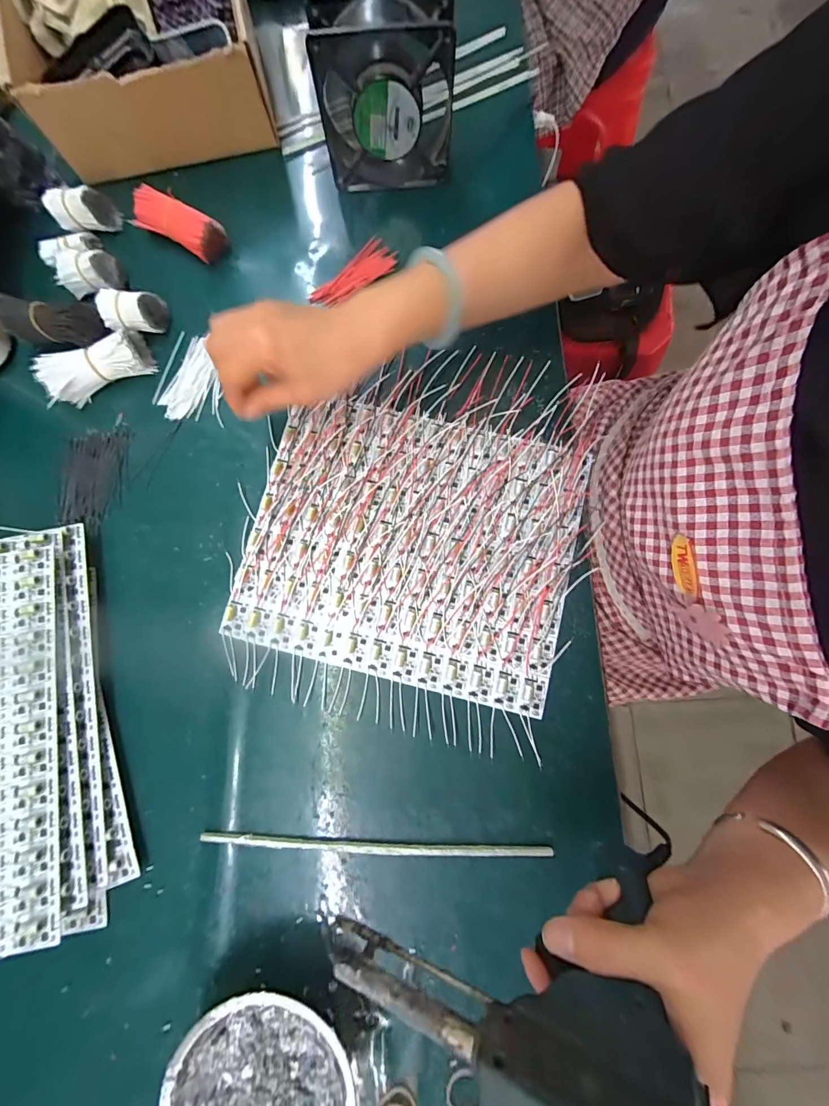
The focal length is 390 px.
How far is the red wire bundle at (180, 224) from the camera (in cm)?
39.8
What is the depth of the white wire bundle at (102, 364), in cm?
37.7
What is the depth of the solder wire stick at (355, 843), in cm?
32.3
